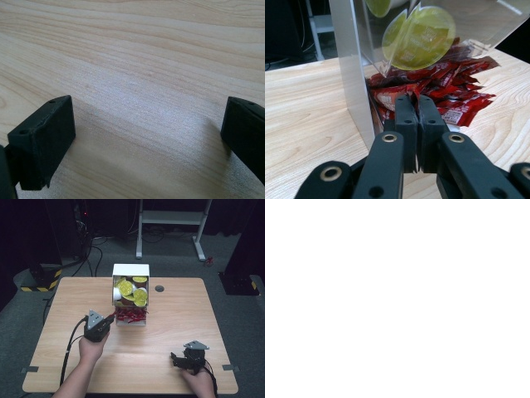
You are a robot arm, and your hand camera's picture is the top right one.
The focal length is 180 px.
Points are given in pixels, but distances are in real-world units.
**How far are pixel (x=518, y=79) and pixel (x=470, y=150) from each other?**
roughly 0.426 m

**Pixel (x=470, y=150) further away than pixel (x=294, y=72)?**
no

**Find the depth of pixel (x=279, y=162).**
roughly 0.221 m

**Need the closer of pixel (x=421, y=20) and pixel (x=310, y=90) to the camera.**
pixel (x=421, y=20)

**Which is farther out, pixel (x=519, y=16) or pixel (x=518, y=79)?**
pixel (x=518, y=79)

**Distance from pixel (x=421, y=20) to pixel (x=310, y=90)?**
roughly 0.288 m

